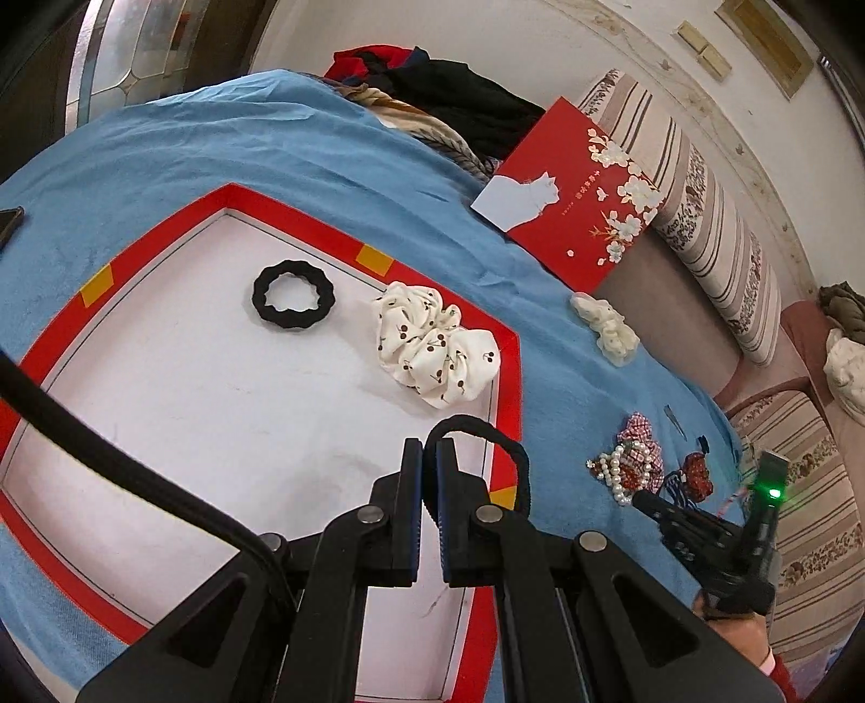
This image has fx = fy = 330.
[request] will need to grip the cream patterned scrunchie at <448, 362>, how wide is it
(Unit: centimetres) A rough figure will do. Leave out the unit.
[reply] 8
[request] Identify whichever of the blue cloth at <277, 133> and the cream patterned scrunchie at <448, 362> lies farther from the camera.
[reply] blue cloth
[request] I want to know how far the wavy black scrunchie at <290, 318> is from the camera. (Unit: centimetres) A rough figure will do. Leave out the unit.
[reply] 18
